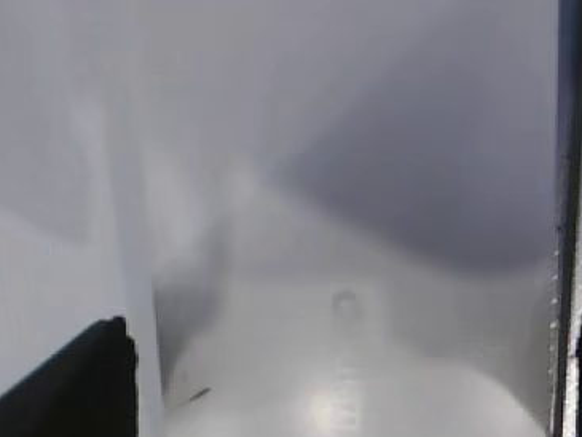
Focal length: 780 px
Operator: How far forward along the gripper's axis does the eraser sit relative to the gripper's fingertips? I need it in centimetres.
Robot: 0.6 centimeters more.
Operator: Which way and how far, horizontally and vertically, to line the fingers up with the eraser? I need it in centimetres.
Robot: Needs 0.0 centimeters right and 1.7 centimeters up to point at the eraser.
